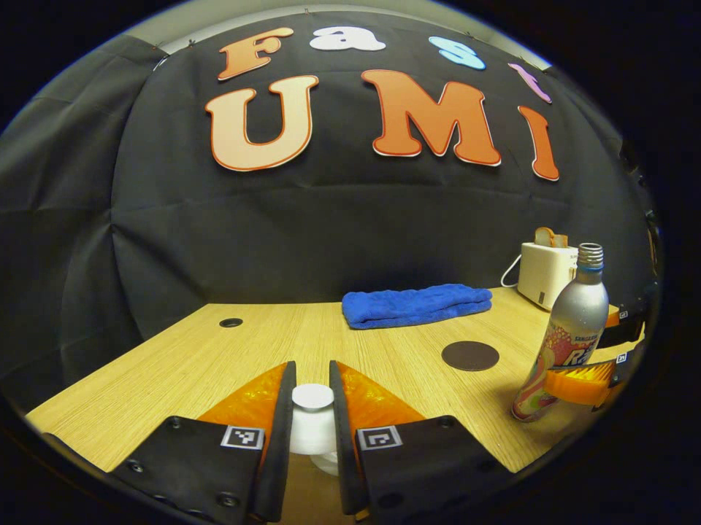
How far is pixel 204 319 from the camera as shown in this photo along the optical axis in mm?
480

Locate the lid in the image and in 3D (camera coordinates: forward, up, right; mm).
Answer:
[312,397], at (97, -76, -16)

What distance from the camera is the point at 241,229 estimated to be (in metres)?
0.538

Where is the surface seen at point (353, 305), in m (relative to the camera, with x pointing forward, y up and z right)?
(0.535, -0.112, 0.008)

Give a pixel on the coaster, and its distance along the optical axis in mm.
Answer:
(469, 355), 313 mm

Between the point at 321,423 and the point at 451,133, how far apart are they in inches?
26.13

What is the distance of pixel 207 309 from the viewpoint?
1.794 feet

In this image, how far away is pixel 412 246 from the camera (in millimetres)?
583

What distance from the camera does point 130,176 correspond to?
1.294 feet

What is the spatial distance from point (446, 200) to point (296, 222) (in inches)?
15.28

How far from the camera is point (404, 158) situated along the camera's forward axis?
20.16 inches

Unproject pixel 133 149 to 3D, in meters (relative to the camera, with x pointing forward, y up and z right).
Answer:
(0.376, 0.395, -0.607)

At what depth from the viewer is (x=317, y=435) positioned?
0.242 feet

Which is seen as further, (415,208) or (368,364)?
(415,208)

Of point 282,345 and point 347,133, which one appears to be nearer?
point 282,345

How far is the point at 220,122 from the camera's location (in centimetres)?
45.6

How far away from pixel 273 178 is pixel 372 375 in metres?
0.515

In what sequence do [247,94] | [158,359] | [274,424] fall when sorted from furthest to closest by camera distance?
1. [247,94]
2. [158,359]
3. [274,424]

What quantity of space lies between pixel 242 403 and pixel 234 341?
0.364 m
